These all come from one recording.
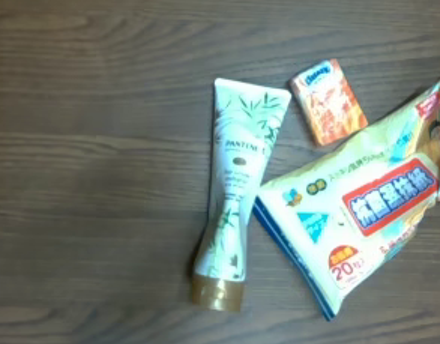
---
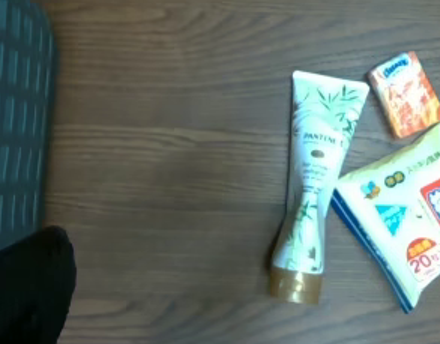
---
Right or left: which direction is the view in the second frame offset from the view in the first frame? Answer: left
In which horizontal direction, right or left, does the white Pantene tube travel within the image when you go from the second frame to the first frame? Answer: left
